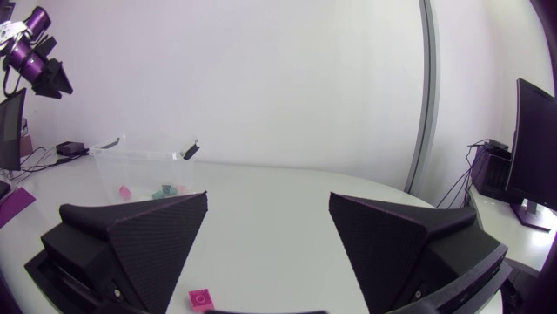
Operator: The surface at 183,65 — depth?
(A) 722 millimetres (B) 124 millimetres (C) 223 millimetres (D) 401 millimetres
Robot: A
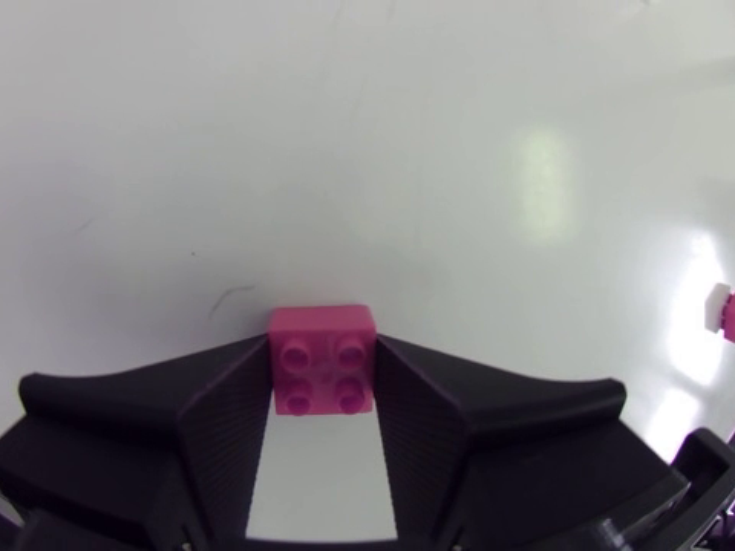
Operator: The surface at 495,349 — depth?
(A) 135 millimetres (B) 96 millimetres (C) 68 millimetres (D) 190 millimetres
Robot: A
